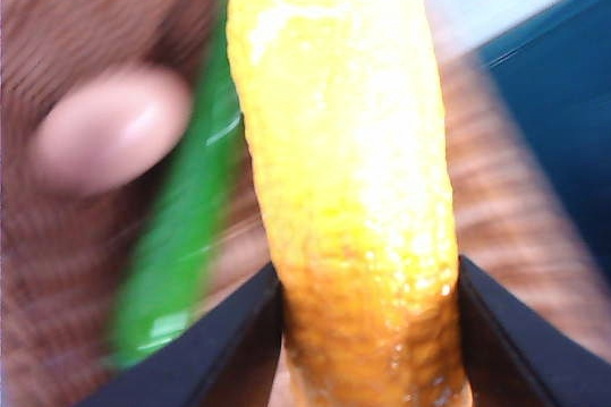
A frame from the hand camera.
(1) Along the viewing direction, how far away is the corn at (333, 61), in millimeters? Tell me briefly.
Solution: The camera sees the corn at (333, 61) at a depth of 93mm.
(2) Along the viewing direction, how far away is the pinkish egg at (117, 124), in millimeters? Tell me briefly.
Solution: The camera sees the pinkish egg at (117, 124) at a depth of 217mm.
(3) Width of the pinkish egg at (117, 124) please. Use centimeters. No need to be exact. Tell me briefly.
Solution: The breadth of the pinkish egg at (117, 124) is about 4cm.
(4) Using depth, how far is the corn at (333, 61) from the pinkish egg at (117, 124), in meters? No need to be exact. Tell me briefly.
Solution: The distance separating the corn at (333, 61) and the pinkish egg at (117, 124) is roughly 0.16m.
